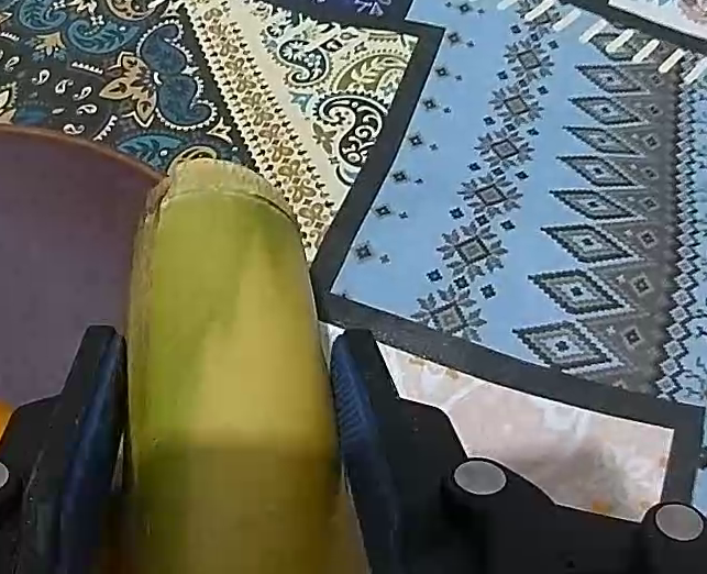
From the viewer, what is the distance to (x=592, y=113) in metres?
0.19

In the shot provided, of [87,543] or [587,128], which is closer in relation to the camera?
[87,543]

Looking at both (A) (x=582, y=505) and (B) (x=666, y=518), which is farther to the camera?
(A) (x=582, y=505)

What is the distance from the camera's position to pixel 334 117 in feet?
0.63

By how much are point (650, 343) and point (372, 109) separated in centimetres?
10.2

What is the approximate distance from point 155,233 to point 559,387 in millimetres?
95

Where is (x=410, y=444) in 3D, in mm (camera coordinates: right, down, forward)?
(8, 22, 93)

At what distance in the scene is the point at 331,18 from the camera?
21.2cm

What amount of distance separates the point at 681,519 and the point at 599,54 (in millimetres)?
171

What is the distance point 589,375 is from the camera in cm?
15.2

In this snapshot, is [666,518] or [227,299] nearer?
[666,518]

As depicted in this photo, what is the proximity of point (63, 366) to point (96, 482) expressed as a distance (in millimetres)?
64

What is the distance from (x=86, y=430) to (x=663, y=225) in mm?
152

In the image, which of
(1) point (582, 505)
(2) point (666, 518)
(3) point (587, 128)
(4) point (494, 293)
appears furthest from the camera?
(3) point (587, 128)

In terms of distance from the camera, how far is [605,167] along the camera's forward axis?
18.4 cm

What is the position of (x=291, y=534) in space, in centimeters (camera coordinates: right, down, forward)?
(-0.8, 3.6, 9.4)

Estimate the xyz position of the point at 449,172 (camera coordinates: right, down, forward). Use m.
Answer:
(0.026, -0.030, 0.182)

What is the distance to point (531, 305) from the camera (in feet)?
0.53

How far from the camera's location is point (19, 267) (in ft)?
0.50

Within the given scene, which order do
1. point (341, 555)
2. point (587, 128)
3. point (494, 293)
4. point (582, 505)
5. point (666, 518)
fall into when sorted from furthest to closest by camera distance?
point (587, 128)
point (494, 293)
point (582, 505)
point (341, 555)
point (666, 518)

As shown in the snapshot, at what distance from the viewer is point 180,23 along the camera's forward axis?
20.8 centimetres

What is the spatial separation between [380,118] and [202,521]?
13.3 cm

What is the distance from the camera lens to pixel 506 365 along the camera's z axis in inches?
6.06
